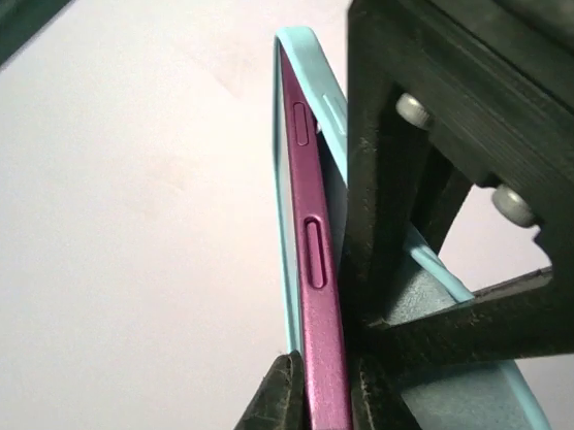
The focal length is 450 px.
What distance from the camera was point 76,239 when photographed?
1.787ft

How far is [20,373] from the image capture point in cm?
54.5

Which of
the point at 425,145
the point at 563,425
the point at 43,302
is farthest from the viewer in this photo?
the point at 43,302

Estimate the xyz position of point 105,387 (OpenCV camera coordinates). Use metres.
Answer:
(-0.202, 0.193, 0.512)

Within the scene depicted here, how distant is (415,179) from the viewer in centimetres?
8.8

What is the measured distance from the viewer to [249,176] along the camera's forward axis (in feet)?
1.607

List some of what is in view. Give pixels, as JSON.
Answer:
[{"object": "case", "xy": [489, 407]}]

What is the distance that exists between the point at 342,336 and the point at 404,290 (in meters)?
0.021

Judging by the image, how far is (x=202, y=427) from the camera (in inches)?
18.66

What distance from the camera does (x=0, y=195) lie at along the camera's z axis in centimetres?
58.5

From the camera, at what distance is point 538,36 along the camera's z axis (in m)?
0.043

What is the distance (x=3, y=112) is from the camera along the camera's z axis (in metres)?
0.601

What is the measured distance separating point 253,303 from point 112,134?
267 millimetres

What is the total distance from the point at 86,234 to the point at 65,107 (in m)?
0.164

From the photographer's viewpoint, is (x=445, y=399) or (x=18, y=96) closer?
(x=445, y=399)

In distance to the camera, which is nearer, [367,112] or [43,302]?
[367,112]

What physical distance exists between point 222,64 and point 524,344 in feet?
1.661

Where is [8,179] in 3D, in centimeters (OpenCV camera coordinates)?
(-34.8, -4.4, 58.4)
